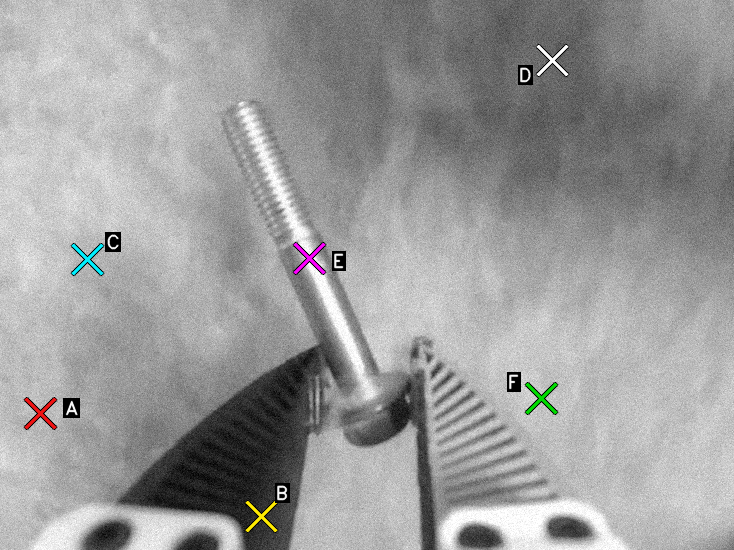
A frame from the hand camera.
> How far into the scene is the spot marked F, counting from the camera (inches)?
About 7.4in.
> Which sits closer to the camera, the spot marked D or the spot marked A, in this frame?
The spot marked D.
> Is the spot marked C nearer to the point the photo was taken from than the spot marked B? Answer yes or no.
No.
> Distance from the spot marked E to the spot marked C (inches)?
About 4.5in.
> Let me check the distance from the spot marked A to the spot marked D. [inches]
About 8.9in.
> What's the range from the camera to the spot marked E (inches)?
About 4.7in.
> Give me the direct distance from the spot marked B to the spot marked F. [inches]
About 5.1in.
